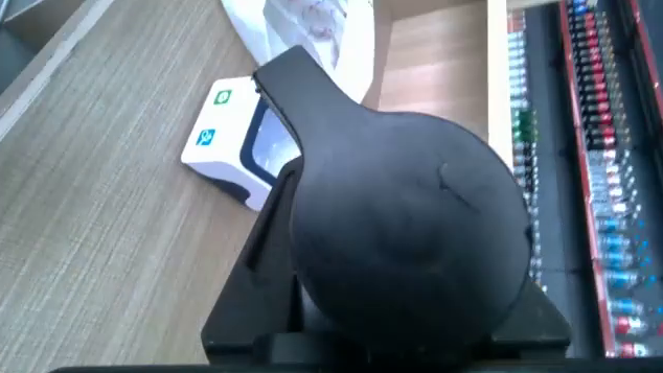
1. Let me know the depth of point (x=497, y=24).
20.0 in
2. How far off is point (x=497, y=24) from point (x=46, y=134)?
22.0 in
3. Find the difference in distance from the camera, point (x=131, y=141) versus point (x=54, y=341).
1.8 in
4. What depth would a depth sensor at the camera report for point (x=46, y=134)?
8.5 in
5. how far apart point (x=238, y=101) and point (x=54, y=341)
8.7 in
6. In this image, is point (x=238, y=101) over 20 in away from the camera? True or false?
false
